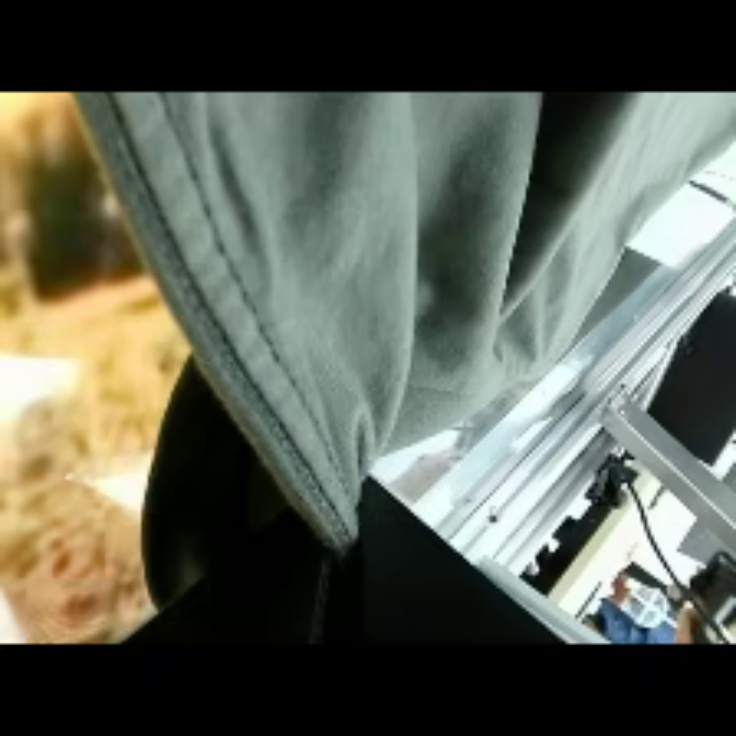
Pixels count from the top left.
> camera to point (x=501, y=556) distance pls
0.564 m.
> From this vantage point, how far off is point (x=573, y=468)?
Close to 0.634 m.
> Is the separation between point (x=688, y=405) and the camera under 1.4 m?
Yes.
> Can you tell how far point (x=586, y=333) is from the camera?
Roughly 0.461 m.
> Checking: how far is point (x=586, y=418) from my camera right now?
I'd say 0.539 m.
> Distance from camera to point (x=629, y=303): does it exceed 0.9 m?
No.
